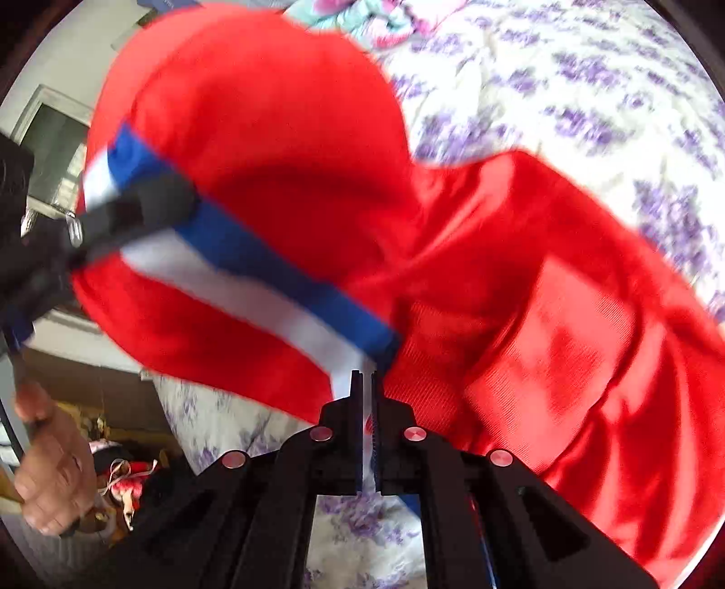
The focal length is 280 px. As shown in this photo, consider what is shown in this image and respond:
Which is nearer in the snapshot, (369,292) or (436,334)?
(436,334)

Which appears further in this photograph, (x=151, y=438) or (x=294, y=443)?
(x=151, y=438)

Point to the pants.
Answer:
[544,317]

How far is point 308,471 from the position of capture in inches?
2.46

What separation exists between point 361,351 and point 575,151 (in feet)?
0.620

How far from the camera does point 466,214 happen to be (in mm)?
144

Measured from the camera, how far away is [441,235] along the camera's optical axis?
14.8 centimetres

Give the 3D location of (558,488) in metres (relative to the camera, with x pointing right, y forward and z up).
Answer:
(0.096, 0.091, -0.089)

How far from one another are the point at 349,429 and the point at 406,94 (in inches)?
10.25

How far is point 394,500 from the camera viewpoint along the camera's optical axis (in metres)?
0.134

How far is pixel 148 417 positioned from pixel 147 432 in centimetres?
10.9

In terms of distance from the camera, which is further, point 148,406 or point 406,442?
point 148,406

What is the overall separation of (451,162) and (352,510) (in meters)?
0.238

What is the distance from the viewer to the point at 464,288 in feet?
0.463

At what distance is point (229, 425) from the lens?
208mm

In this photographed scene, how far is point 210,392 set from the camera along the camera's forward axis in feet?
0.761

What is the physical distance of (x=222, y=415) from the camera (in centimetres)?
21.5

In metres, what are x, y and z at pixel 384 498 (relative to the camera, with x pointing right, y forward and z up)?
(0.012, 0.137, -0.113)
